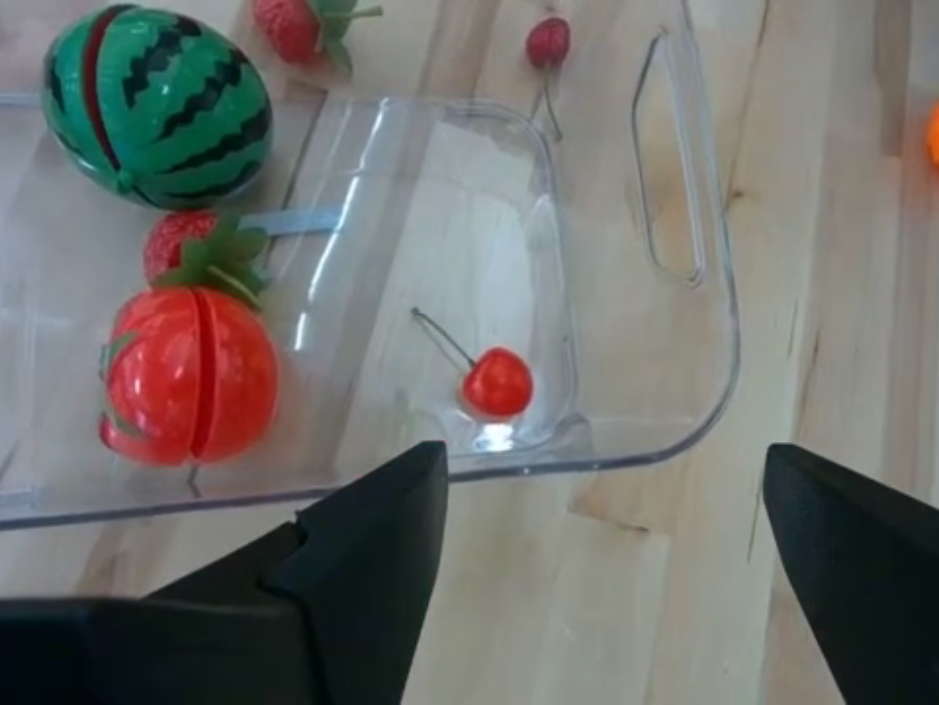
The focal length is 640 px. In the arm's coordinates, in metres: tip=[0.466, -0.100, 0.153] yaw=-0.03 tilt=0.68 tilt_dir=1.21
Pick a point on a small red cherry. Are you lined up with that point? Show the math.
Small red cherry: at (495, 380)
Spot straight below the gripper: (487, 512)
Error right in the image ≈ -0.002 m
Error up in the image ≈ 0.044 m
Image right, in the arm's axes = (cos(yaw), sin(yaw)) = (cos(-0.03), sin(-0.03)) = (1.000, -0.030)
Image up, in the arm's axes = (-sin(yaw), cos(yaw)) = (0.030, 1.000)
Move = error right · image right + error up · image up = -0.002 · (1.000, -0.030) + 0.044 · (0.030, 1.000) = (-0.001, 0.044) m
Goal = tip + move = (0.466, -0.100) + (-0.001, 0.044) = (0.465, -0.056) m
Length of the move = √((-0.001)² + 0.044²) = 0.044 m
Lined up (within 0.02 m)? 0.044 ≥ 0.02, so no
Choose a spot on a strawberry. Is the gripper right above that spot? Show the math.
Strawberry: at (190, 243)
Spot straight below the gripper: (487, 512)
Error right in the image ≈ -0.102 m
Error up in the image ≈ 0.079 m
Image right, in the arm's axes = (cos(yaw), sin(yaw)) = (cos(-0.03), sin(-0.03)) = (1.000, -0.030)
Image up, in the arm's axes = (-sin(yaw), cos(yaw)) = (0.030, 1.000)
Move = error right · image right + error up · image up = -0.102 · (1.000, -0.030) + 0.079 · (0.030, 1.000) = (-0.100, 0.082) m
Goal = tip + move = (0.466, -0.100) + (-0.100, 0.082) = (0.366, -0.018) m
Length of the move = √((-0.100)² + 0.082²) = 0.129 m
Lined up (within 0.02 m)? 0.129 ≥ 0.02, so no
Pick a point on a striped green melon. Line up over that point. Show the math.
Striped green melon: at (157, 106)
Spot straight below the gripper: (487, 512)
Error right in the image ≈ -0.109 m
Error up in the image ≈ 0.110 m
Image right, in the arm's axes = (cos(yaw), sin(yaw)) = (cos(-0.03), sin(-0.03)) = (1.000, -0.030)
Image up, in the arm's axes = (-sin(yaw), cos(yaw)) = (0.030, 1.000)
Move = error right · image right + error up · image up = -0.109 · (1.000, -0.030) + 0.110 · (0.030, 1.000) = (-0.106, 0.113) m
Goal = tip + move = (0.466, -0.100) + (-0.106, 0.113) = (0.360, 0.013) m
Length of the move = √((-0.106)² + 0.113²) = 0.155 m
Lined up to begin with (within 0.02 m)? 0.155 ≥ 0.02, so no
